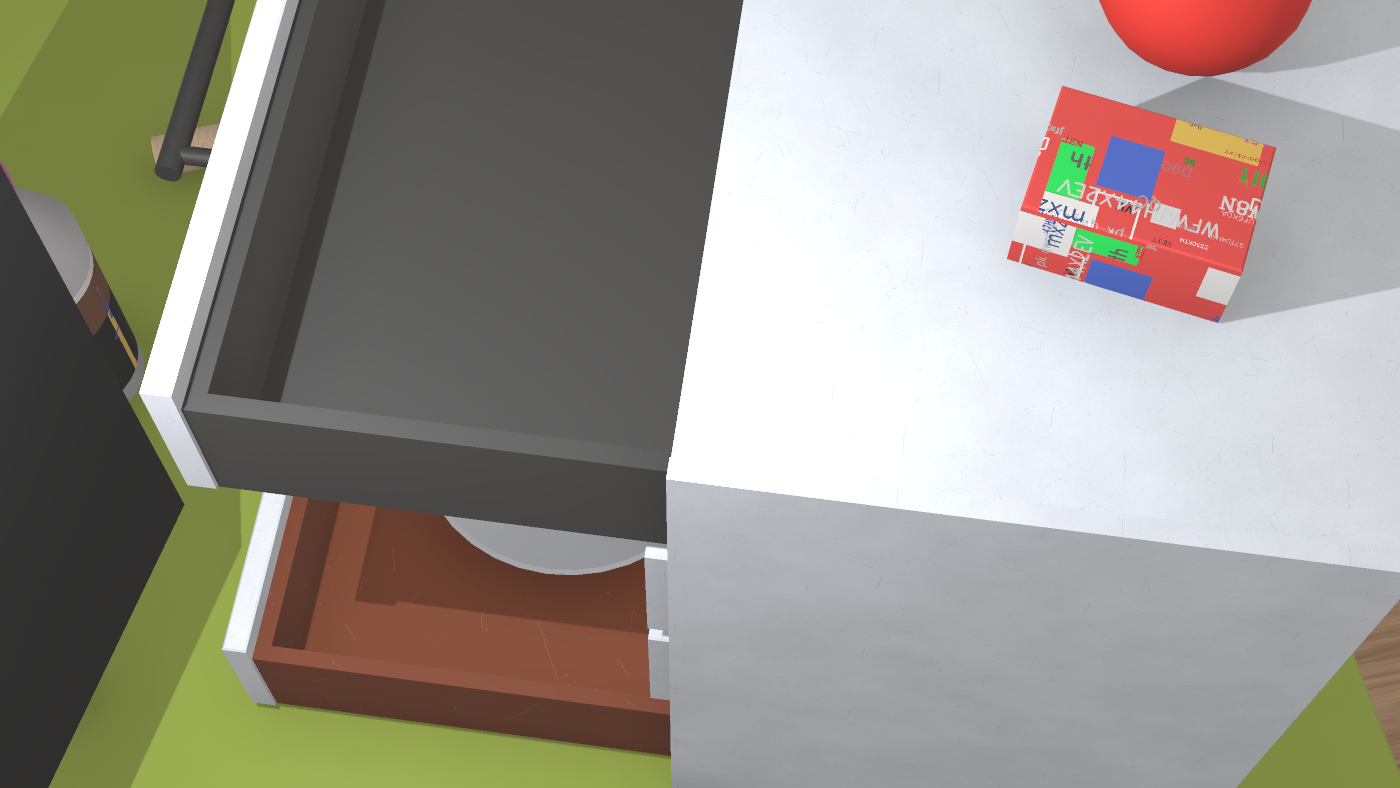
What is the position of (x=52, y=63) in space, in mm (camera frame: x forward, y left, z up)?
(1252, 407, 208)

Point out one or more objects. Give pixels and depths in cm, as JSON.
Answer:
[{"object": "box", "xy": [1142, 204], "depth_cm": 70.9}]

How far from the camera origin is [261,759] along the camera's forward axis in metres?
1.05

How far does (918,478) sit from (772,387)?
0.06m

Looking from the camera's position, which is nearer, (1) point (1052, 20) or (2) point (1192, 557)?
(2) point (1192, 557)

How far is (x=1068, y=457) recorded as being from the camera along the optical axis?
0.70m

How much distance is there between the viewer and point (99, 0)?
127.5 centimetres

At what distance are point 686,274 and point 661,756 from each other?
317 mm

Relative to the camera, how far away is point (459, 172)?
866 millimetres

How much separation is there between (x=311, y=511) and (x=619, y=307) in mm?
284

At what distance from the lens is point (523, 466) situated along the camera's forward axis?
29.22 inches

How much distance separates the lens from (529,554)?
106.7cm

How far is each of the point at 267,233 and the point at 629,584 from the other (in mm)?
357

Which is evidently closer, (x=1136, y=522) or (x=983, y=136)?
(x=1136, y=522)

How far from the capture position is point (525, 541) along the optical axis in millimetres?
1077

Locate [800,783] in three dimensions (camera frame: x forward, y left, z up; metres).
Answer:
(0.999, -0.050, -0.196)

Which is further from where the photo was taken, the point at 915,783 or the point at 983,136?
the point at 915,783

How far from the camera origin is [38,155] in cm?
122.0
